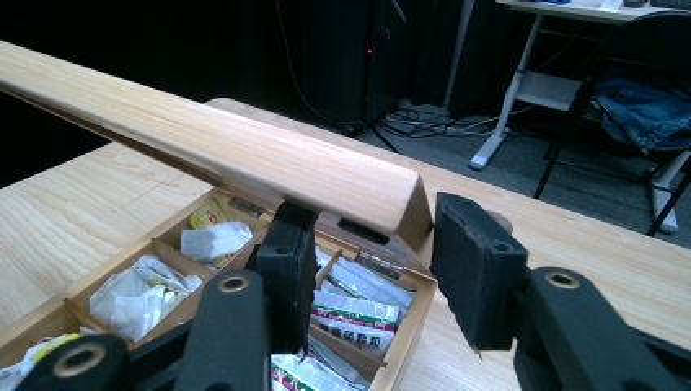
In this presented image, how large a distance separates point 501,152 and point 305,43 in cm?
116.7

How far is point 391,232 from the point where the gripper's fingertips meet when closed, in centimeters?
4.0

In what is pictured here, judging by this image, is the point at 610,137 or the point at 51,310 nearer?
the point at 51,310

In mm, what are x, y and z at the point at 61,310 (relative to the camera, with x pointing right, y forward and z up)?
(-192, 238, -78)

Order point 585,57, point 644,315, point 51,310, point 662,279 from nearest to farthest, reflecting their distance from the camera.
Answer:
point 51,310, point 644,315, point 662,279, point 585,57

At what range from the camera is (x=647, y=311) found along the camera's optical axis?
0.347m

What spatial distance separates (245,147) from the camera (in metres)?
0.085

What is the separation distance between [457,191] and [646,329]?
0.243 metres

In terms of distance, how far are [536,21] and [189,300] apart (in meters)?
1.839

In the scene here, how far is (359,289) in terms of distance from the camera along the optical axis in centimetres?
26.3

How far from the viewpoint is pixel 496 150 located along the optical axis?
191.8 cm

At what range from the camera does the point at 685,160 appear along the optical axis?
1603mm

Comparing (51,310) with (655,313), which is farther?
(655,313)

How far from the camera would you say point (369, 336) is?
0.234 m

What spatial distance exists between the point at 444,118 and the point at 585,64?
77.6cm

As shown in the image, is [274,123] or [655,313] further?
[274,123]

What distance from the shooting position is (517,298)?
0.228ft

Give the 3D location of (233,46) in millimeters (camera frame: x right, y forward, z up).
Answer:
(-436, 1388, 586)

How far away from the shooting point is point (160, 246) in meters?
0.286

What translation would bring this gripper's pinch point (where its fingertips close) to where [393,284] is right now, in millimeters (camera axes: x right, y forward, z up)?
(28, 154, -60)

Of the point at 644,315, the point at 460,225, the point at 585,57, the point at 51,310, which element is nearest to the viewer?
the point at 460,225

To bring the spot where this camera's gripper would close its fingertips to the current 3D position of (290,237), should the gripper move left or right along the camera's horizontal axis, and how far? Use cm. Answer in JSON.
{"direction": "left", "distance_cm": 2.1}

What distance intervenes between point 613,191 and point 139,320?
6.701ft

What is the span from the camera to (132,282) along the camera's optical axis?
266mm

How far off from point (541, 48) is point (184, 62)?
177.3 centimetres

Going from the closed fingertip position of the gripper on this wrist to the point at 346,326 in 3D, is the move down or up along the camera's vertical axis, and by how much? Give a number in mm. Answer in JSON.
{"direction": "down", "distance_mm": 82}

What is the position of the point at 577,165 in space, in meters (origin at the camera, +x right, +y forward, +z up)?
(1.233, 1.864, 0.159)
